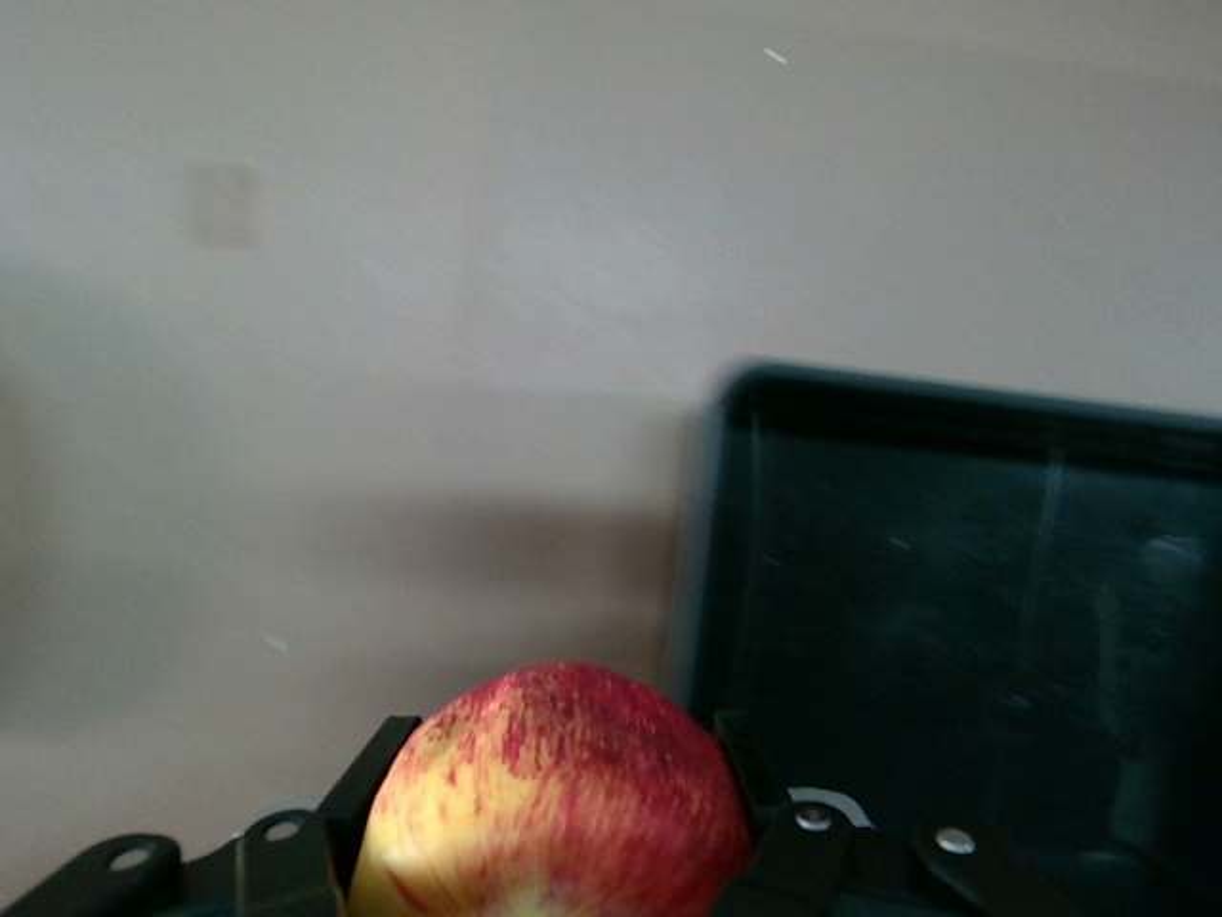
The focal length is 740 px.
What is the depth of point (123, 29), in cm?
26.8
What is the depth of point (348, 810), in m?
0.120
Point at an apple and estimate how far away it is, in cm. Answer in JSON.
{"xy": [558, 791], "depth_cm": 11.2}
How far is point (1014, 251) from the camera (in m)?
0.288
